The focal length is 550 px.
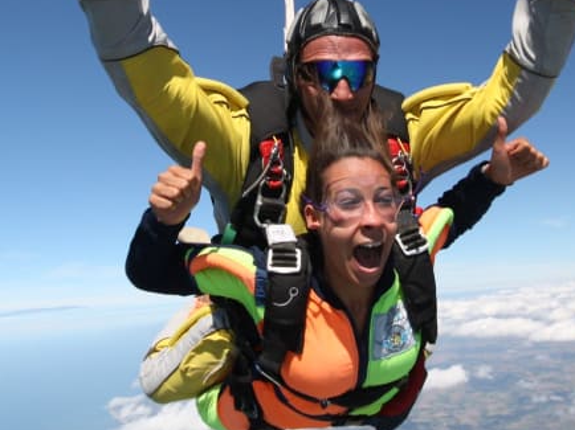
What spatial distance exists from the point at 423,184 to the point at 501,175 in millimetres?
365

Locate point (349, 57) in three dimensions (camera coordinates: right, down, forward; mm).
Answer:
(218, -558, 1898)

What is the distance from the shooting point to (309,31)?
1.95 metres

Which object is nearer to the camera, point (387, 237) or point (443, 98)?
point (387, 237)

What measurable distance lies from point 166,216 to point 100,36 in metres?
0.56

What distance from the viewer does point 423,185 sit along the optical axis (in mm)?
2409

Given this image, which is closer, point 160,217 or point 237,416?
point 160,217

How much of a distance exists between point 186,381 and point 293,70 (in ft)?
4.25

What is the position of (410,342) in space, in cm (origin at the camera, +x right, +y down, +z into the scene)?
(45, 46, 204)

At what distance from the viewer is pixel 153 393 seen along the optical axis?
7.99 ft

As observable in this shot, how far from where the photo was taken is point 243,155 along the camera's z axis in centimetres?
202

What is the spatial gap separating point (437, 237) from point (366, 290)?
1.29 feet

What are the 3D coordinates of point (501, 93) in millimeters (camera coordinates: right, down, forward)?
(817, -466, 2033)

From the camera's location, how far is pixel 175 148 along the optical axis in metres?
1.87

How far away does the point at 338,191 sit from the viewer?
1838 mm

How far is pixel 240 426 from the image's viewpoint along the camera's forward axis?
2.40m

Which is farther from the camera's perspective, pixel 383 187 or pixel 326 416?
pixel 326 416

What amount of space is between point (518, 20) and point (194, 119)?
4.02 ft

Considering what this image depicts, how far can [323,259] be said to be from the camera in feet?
6.49

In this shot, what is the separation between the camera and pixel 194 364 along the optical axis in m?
2.27

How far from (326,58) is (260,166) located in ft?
1.48
